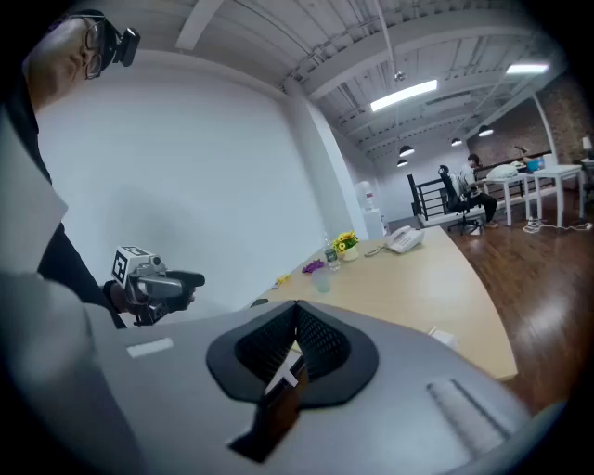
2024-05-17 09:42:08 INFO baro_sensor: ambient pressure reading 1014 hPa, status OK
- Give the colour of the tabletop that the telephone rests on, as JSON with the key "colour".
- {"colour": "light wood"}
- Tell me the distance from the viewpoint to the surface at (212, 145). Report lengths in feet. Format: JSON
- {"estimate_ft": 2.3}
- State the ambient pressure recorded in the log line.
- 1014 hPa
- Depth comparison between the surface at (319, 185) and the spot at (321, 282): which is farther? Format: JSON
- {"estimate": "surface at (319, 185)"}
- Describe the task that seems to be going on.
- Someone using hand-held grippers to handle a small dark object
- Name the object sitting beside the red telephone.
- The telephone is white, not red; yellow flowers are near it.
